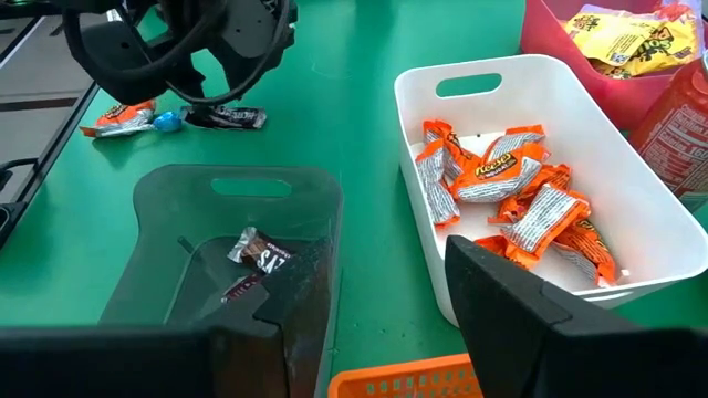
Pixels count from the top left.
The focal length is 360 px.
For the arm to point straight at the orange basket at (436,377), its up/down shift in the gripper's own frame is 10 cm down.
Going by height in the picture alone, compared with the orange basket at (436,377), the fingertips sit higher.
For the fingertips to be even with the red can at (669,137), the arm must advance 13 cm.
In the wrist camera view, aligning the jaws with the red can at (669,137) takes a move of 19 cm right and 1 cm up.
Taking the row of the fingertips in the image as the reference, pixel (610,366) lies below it.
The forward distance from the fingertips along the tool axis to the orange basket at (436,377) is 5 cm.
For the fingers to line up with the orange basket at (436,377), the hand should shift 3 cm right.
